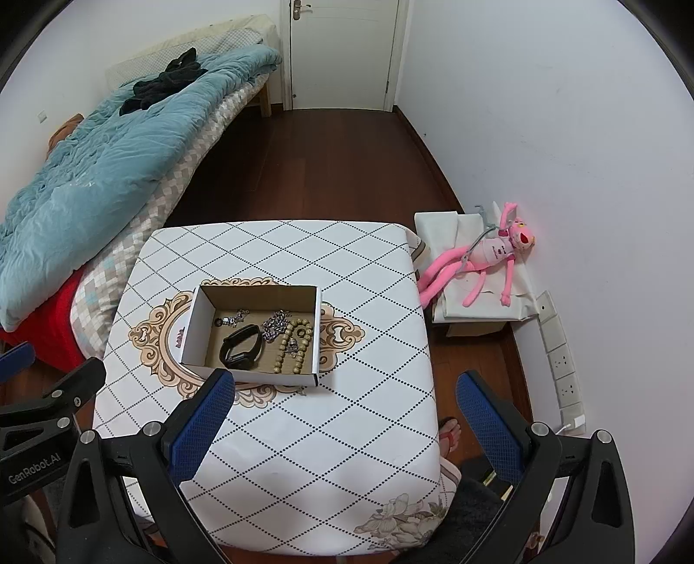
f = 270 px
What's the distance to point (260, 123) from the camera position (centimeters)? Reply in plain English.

The distance from the camera to point (260, 123) is 167.0cm.

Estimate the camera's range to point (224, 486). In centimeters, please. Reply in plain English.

The distance from the camera to point (224, 486) is 26.2cm.

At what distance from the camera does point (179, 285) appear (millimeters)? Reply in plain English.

The distance between the lens and point (179, 285) is 416mm.

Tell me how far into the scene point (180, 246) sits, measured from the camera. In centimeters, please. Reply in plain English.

In camera coordinates, point (180, 246) has a depth of 46.1cm.

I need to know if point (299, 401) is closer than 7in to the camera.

No.

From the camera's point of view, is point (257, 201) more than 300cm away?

No.

